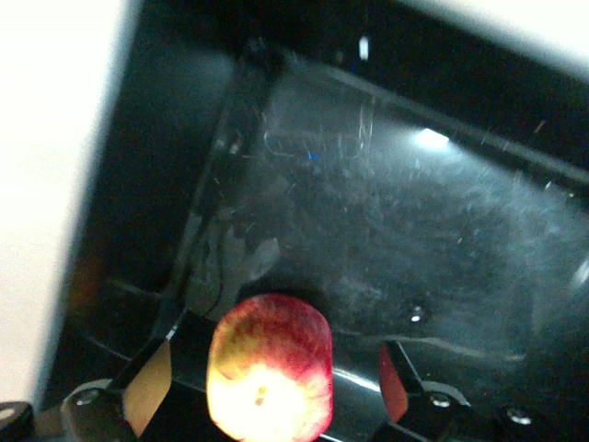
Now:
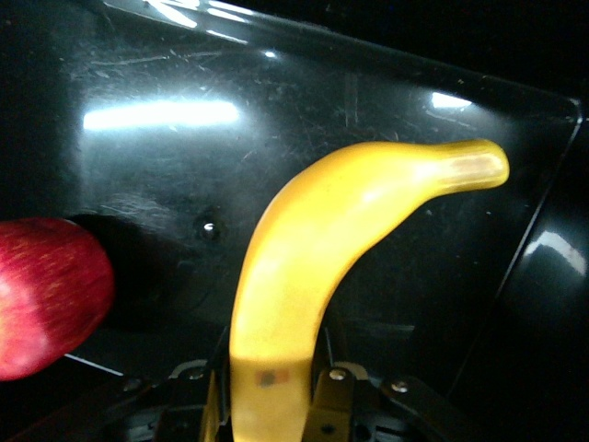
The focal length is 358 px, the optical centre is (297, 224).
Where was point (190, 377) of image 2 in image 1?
on the gripper
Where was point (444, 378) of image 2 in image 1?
out of view
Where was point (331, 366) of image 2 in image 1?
on the gripper
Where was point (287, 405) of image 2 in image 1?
out of view
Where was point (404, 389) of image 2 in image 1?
on the gripper
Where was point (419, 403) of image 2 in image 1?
on the gripper
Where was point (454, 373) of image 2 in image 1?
out of view
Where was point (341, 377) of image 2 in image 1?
on the gripper
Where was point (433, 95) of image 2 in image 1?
out of view
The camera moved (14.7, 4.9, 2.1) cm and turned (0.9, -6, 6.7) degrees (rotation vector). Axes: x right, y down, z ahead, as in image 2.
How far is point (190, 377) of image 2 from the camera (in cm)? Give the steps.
Match in image 1: it moves with the camera, so can't triangulate
Estimated depth ≈ 11.7 cm
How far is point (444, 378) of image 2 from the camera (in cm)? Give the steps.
Match in image 1: out of view, so can't triangulate
Estimated depth ≈ 19.0 cm
